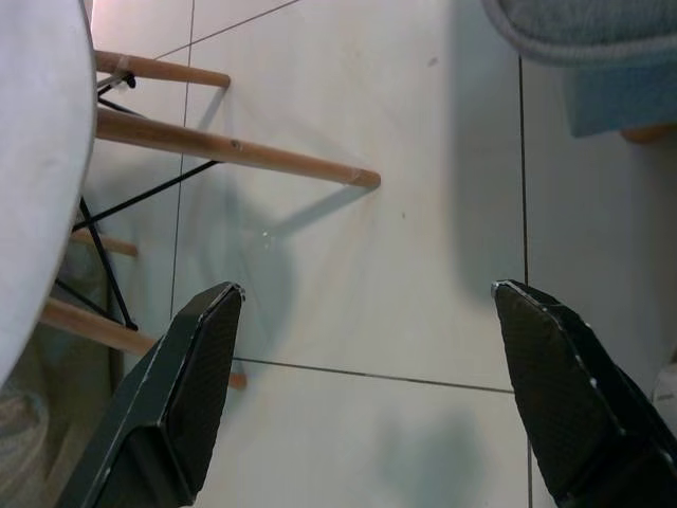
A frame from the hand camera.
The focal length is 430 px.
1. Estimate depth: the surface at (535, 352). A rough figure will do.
~0.09 meters
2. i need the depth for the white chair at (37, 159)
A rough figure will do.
~0.24 meters
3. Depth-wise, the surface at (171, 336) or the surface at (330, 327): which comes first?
The surface at (171, 336)
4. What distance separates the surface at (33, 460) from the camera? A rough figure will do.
~0.64 meters
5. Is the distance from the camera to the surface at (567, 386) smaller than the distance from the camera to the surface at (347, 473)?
Yes
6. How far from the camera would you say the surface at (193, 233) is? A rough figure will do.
~0.80 meters
